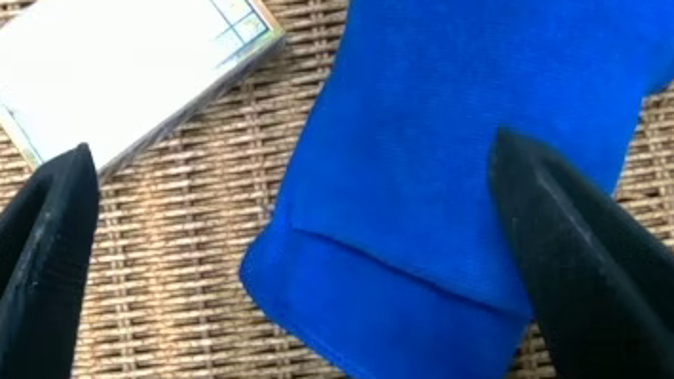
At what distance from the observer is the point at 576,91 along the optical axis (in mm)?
183

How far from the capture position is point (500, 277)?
0.184 meters

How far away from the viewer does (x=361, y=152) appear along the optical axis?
19.6cm

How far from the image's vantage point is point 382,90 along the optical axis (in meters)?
0.194

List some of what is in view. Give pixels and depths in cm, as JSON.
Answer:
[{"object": "white box", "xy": [122, 63], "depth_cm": 20.2}]

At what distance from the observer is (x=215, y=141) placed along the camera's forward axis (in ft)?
0.730

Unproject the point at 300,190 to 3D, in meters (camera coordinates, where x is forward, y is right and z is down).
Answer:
(0.207, -0.013, 0.000)

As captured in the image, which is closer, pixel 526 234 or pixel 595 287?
pixel 595 287

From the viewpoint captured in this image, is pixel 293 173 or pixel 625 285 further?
pixel 293 173

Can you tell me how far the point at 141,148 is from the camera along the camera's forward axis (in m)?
0.209

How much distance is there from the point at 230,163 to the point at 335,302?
2.51 inches

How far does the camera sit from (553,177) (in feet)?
0.366

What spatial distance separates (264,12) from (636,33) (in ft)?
0.365

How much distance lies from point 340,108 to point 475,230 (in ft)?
0.185

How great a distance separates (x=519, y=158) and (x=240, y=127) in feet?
0.416

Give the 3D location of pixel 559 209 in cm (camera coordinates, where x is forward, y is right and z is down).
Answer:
(10.6, 3.5, 0.3)

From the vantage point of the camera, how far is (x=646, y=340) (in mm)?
84

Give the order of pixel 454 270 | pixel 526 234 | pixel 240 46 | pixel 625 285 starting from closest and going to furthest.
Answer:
pixel 625 285
pixel 526 234
pixel 454 270
pixel 240 46
